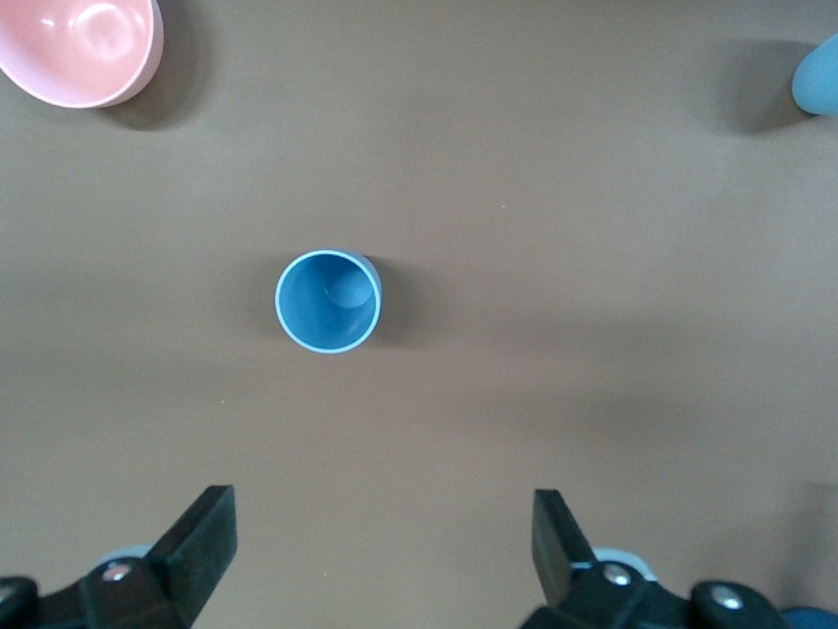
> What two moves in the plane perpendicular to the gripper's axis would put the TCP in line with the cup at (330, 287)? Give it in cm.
The alignment correction needed for the cup at (330, 287) in the gripper's frame is 7.3 centimetres to the left and 5.0 centimetres up.
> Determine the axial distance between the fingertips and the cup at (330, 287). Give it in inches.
12.9 inches forward.
